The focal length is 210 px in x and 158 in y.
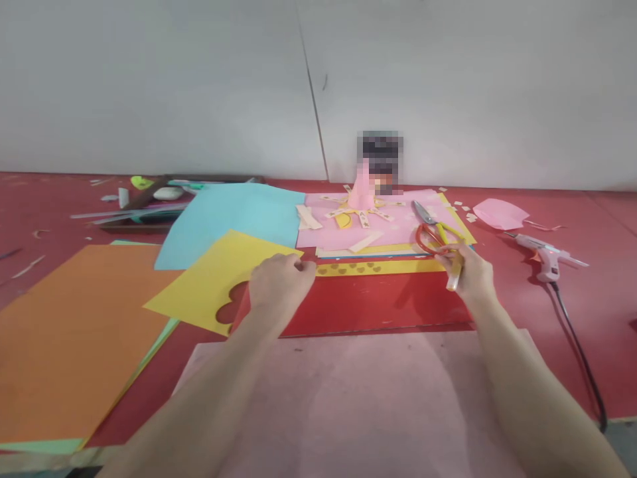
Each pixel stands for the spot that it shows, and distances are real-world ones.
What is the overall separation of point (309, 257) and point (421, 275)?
201 millimetres

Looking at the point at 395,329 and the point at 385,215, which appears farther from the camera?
the point at 385,215

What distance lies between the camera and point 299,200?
514 mm

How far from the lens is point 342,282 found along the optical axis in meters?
0.34

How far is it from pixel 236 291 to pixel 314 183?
1.225 feet

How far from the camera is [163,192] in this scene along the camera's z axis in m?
0.56

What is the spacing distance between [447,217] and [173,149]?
65.2 centimetres

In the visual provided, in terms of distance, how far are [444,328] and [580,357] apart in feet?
0.62

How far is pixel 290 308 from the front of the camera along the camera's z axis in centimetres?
27.9

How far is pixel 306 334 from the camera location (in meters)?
0.31

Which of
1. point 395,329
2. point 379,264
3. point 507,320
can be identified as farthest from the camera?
point 379,264

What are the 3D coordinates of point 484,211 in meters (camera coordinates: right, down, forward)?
(0.374, -0.086, 0.400)

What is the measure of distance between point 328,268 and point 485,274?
23.6 centimetres

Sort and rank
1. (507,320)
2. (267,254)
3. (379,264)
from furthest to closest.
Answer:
(267,254) → (379,264) → (507,320)

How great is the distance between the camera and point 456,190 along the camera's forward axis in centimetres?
48.9

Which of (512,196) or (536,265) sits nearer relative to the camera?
(536,265)

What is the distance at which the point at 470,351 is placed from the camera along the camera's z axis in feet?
0.80

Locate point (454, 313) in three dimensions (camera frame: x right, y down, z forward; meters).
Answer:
(0.201, 0.152, 0.278)

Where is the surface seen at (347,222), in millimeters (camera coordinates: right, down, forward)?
(61, -46, 440)

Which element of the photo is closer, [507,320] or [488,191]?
[507,320]

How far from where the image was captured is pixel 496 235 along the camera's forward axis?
364 millimetres

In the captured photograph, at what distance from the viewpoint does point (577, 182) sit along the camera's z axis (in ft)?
1.37

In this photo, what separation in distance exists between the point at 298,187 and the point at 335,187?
0.09 meters
